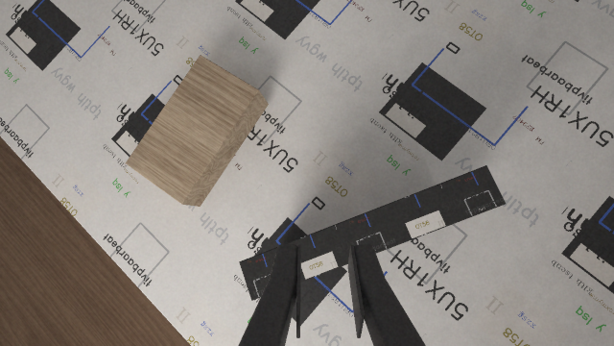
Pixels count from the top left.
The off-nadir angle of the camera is 12°.
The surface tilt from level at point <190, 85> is 0°.
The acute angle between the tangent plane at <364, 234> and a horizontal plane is 0°.
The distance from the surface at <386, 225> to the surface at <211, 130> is 0.224 m.
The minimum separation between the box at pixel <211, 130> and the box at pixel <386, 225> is 0.108 m.
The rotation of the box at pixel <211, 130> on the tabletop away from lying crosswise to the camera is 57°.
